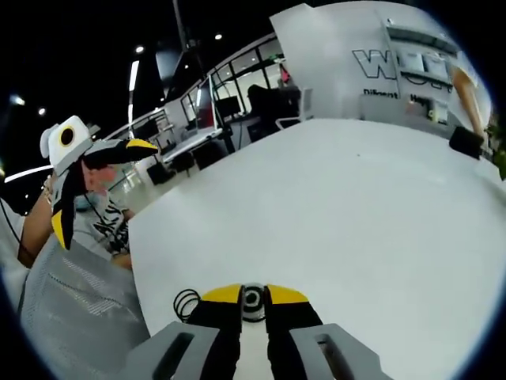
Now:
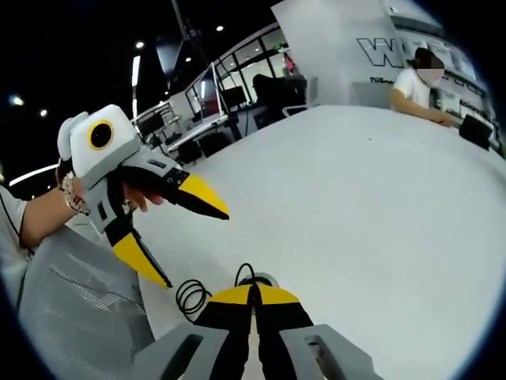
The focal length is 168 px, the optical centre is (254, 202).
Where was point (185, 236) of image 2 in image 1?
[181, 246]
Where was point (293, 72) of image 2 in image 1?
[288, 83]
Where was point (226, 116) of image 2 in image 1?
[220, 130]
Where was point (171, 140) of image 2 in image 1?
[166, 150]
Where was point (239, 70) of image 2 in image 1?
[235, 79]
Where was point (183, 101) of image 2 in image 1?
[178, 109]
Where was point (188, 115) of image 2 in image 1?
[182, 123]
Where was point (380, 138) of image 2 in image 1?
[371, 152]
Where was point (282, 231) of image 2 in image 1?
[275, 243]
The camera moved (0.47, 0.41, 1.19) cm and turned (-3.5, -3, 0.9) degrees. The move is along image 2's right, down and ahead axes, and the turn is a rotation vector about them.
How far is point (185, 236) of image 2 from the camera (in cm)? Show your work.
In image 1: (181, 246)
Lens distortion: too large to triangulate
Depth ≈ 26.7 cm
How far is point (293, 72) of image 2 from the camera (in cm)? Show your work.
In image 1: (288, 83)
Lens distortion: too large to triangulate
Depth ≈ 191.5 cm
